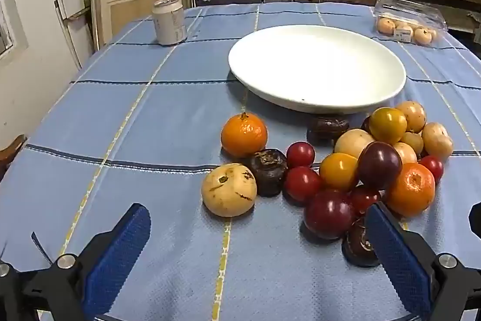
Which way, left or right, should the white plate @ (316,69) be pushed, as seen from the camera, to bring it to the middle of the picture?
left
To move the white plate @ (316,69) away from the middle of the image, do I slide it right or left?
right
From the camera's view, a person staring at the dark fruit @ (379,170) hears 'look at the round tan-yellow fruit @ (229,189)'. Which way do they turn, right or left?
left
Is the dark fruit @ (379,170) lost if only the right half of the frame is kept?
no
